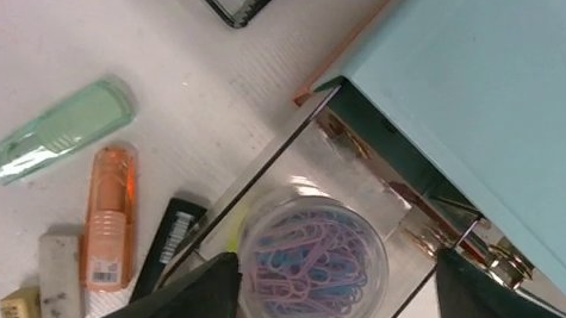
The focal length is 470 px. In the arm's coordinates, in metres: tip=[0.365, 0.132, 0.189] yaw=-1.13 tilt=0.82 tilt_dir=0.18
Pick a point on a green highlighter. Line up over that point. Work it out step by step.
Green highlighter: pixel (98, 110)
Where the gripper would land: (317, 242)
Gap right in the picture ~ -0.102 m
Gap up in the picture ~ 0.060 m
Picture right, in the arm's axes = (cos(yaw), sin(yaw)) = (cos(-1.13), sin(-1.13)) = (0.427, -0.904)
Picture up, in the arm's axes = (-sin(yaw), cos(yaw)) = (0.904, 0.427)
Move = gap right * picture right + gap up * picture up = -0.102 * (0.427, -0.904) + 0.060 * (0.904, 0.427) = (0.011, 0.118) m
New position = tip + move = (0.365, 0.132) + (0.011, 0.118) = (0.376, 0.250) m
Distance to move = sqrt(0.011**2 + 0.118**2) = 0.119 m
Lined up to begin with (within 0.02 m)? 0.119 >= 0.02, so no
